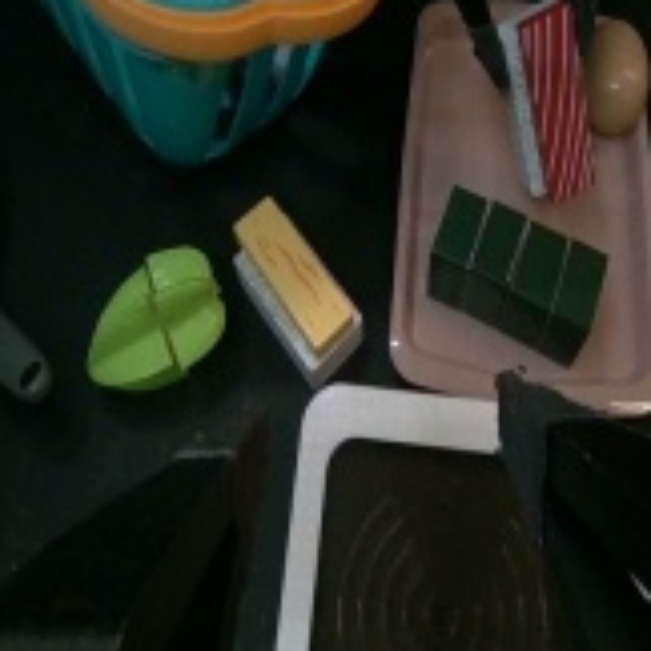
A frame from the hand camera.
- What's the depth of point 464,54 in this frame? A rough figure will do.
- Estimated at 16 inches.
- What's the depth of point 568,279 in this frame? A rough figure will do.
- Estimated at 12 inches.
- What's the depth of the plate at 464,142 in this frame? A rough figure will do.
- Estimated at 15 inches.
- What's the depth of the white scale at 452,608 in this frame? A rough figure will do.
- Estimated at 10 inches.
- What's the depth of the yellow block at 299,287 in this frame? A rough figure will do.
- Estimated at 13 inches.
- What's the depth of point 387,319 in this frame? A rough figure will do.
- Estimated at 14 inches.
